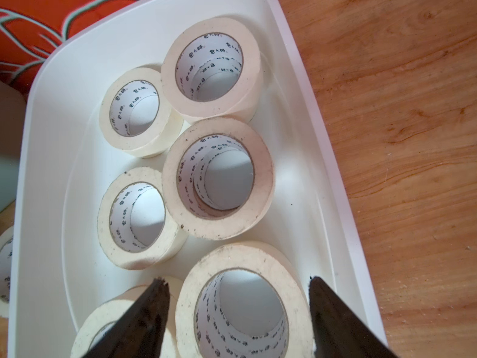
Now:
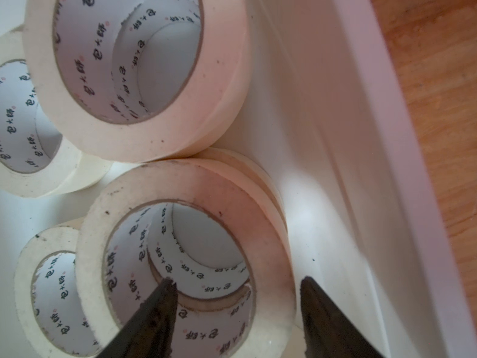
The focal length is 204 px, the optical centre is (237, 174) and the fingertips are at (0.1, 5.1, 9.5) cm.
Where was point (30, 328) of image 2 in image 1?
[104, 234]
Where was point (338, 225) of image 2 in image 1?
[308, 182]
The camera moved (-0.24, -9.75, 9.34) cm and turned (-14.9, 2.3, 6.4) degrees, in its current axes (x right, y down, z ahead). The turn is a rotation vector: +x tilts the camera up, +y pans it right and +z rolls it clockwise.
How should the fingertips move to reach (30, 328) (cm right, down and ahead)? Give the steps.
Match in image 1: (104, 234)
Lens distortion: small
Without the rotation = (104, 234) rotated by (14.9, -2.3, -6.4) degrees = (104, 195)
Shift in y = 195 - 328 = -133 px
Pixels from centre = 195 - 174 = 21 px
Depth = (focal length · move down - pixels from centre · move ahead) / shift = (204 · (-9.75) - 21 · 9.34) / (-133) = (-1989 - 196.14) / (-133) = -2185.14 / (-133) = 16.4 cm
Right of the camera ≈ -16.7 cm
Down from the camera ≈ 11.6 cm
From the fingertips = (right, down, depth) - fingertips = (-16.7, 11.6, 16.4) - (0.1, 5.1, 9.5) = (-16.8, 6.5, 6.9) cm
If I closed now, would that point be between the fingertips? no
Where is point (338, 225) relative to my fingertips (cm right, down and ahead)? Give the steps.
Match in image 1: (308, 182)
Lens distortion: small
Without the rotation = (308, 182) rotated by (14.9, -2.3, -6.4) degrees = (298, 121)
Shift in y = 121 - 225 = -104 px
Pixels from centre = 121 - 174 = -53 px
Depth = (focal length · move down - pixels from centre · move ahead) / shift = (204 · (-9.75) - (-53) · 9.34) / (-104) = (-1989 - (-495.02)) / (-104) = -1493.98 / (-104) = 14.4 cm
Right of the camera ≈ 7.1 cm
Down from the camera ≈ 3.4 cm
From the fingertips = (right, down, depth) - fingertips = (7.1, 3.4, 14.4) - (0.1, 5.1, 9.5) = (7.0, -1.7, 4.9) cm
If I closed now, would that point be between the fingertips? no
